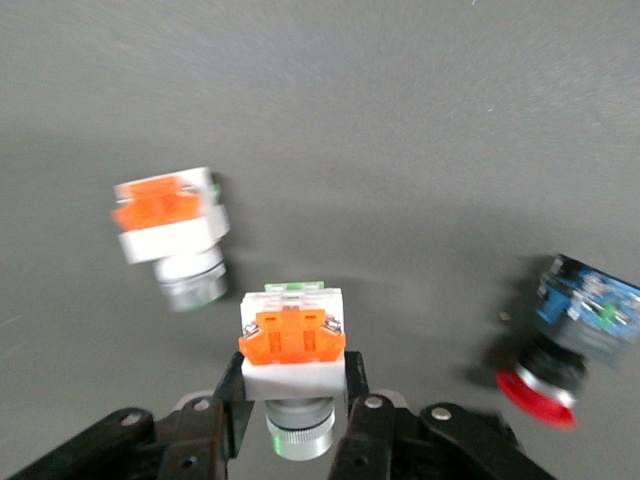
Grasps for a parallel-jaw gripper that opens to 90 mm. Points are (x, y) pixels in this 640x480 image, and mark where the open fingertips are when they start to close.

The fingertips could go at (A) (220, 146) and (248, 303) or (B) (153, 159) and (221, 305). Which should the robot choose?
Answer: B

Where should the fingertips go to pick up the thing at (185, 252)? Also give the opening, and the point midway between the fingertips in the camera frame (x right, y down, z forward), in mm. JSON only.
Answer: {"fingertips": [[117, 236], [257, 227]], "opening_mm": 70, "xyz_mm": [-66, -6, 188]}

